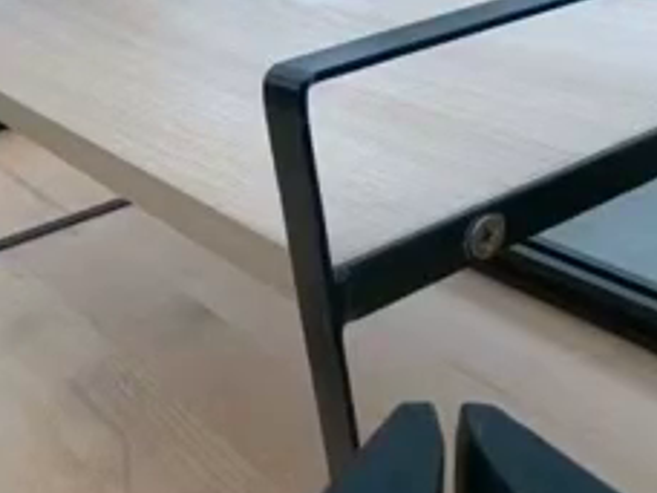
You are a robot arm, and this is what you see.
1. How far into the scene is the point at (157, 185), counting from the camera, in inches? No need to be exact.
8 inches
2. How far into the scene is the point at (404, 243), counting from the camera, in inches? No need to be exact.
6 inches
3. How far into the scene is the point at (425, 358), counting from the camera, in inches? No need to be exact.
15 inches
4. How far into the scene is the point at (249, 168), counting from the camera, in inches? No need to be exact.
8 inches
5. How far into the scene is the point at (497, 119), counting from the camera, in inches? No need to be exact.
9 inches
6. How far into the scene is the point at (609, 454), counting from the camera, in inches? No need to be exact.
13 inches
